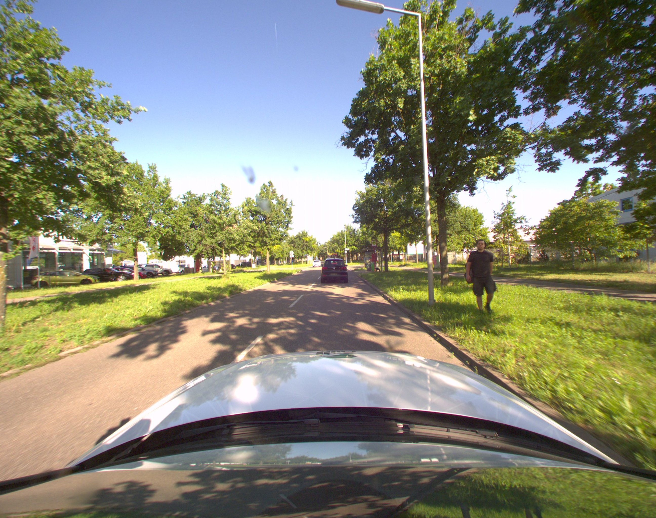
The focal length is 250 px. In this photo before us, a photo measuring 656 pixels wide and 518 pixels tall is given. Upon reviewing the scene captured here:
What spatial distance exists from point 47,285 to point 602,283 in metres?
36.1

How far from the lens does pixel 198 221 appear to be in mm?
32375

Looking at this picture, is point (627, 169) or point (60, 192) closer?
point (60, 192)

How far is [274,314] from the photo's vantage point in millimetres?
6995

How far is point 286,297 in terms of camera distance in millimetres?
10348

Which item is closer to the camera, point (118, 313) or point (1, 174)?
point (1, 174)

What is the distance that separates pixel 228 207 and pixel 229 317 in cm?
1281

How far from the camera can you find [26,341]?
5.11 meters

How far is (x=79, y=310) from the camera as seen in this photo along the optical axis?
28.2ft

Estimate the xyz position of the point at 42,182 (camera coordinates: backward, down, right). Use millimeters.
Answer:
(-6317, -1899, -7455)

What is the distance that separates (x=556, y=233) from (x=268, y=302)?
19.7 m

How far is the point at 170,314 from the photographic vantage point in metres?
7.70

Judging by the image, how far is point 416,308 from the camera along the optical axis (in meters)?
6.57

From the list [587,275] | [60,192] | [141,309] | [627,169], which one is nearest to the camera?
[60,192]

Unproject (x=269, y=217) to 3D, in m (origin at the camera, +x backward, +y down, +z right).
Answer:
(-27.61, -4.49, -7.14)

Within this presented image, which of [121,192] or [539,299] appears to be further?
[121,192]

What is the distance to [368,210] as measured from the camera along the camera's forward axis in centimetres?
2050

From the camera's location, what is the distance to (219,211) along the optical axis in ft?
60.4

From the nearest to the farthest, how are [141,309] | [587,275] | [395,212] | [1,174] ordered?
[1,174], [141,309], [587,275], [395,212]

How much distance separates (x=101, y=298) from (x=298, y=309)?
10.2m

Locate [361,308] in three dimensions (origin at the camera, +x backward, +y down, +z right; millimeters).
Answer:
(-7705, 1573, 891)

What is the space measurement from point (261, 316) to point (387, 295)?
5015 millimetres

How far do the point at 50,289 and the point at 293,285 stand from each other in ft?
58.3
